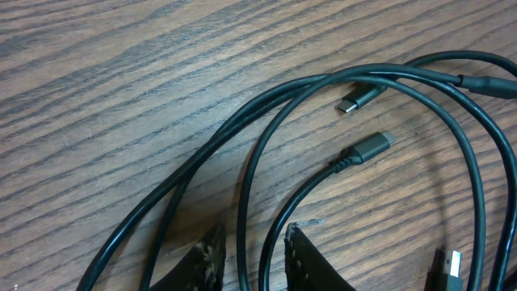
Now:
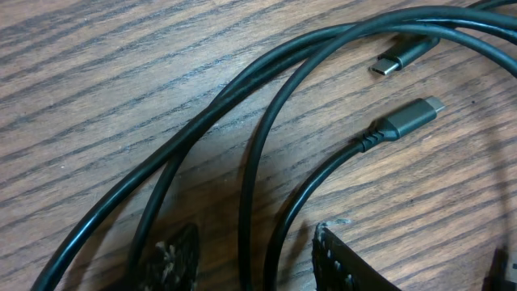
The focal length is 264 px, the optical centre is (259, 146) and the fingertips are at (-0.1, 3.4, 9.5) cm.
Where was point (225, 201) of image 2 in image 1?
[223, 211]
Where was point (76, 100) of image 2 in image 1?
[109, 133]
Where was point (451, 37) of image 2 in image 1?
[393, 86]
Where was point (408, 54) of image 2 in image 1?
[363, 97]
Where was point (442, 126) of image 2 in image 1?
[392, 152]
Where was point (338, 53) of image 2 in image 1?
[311, 96]
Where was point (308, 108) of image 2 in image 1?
[288, 139]
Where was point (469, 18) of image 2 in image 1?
[407, 72]
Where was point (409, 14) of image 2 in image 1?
[363, 69]
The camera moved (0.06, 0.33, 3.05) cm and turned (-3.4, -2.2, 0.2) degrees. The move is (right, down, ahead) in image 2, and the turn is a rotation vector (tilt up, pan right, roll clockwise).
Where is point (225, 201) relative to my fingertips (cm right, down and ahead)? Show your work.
Same point in image 1: (223, 211)
Lens distortion: small
Without the rotation = (223, 211) rotated by (3.4, 2.2, -0.2) degrees = (234, 194)
Parallax in x = 234 - 225 = 9 px, too small to triangulate
Depth by eye ≈ 10.0 cm
Right of the camera = (x - centre x) · depth / focal length = (225 - 259) · 10.0 / 264 = -1.3 cm
Down from the camera = (y - centre y) · depth / focal length = (201 - 146) · 10.0 / 264 = 2.1 cm
Offset = (right, down, depth) - fingertips = (-1.3, 2.1, 10.0) - (-0.1, 3.4, 9.5) = (-1.2, -1.3, 0.5) cm
Between the fingers? maybe
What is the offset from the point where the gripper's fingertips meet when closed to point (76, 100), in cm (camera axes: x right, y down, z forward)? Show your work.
Same point in image 1: (109, 133)
Lens distortion: small
Without the rotation = (109, 133) rotated by (3.4, 2.2, -0.2) degrees = (121, 118)
Parallax in x = 121 - 76 = 45 px
Pixels from centre = 121 - 259 = -138 px
Depth = (focal length · move right - pixels from centre · move ahead) / parallax = (264 · 0.06 - (-138) · 3.05) / 45 = (15.84 - (-420.9)) / 45 = 436.74 / 45 = 9.7 cm
Right of the camera = (x - centre x) · depth / focal length = (76 - 259) · 9.7 / 264 = -6.7 cm
Down from the camera = (y - centre y) · depth / focal length = (100 - 146) · 9.7 / 264 = -1.7 cm
Offset = (right, down, depth) - fingertips = (-6.7, -1.7, 9.7) - (-0.1, 3.4, 9.5) = (-6.6, -5.1, 0.2) cm
Between the fingers? no
